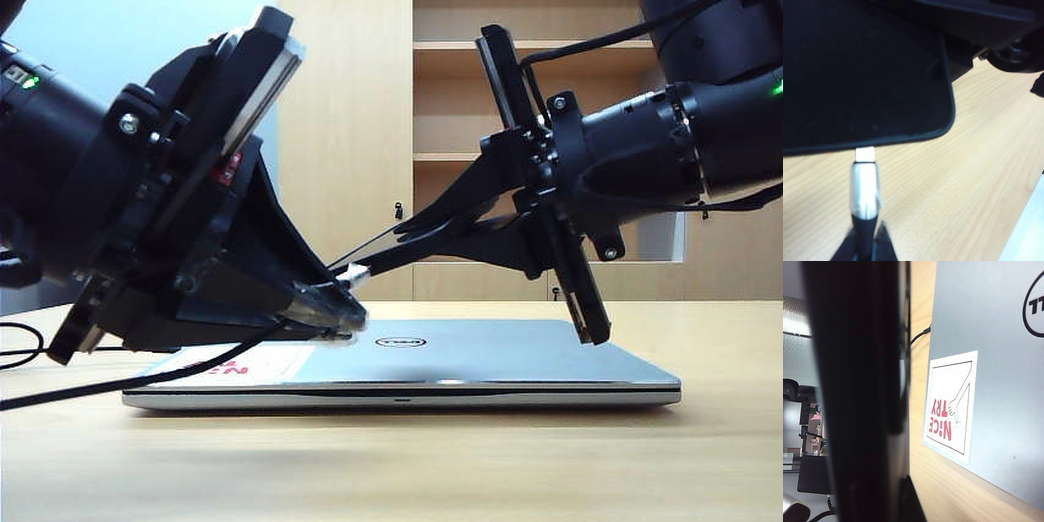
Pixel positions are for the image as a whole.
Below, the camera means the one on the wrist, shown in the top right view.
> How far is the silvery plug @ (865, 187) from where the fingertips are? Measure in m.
0.021 meters
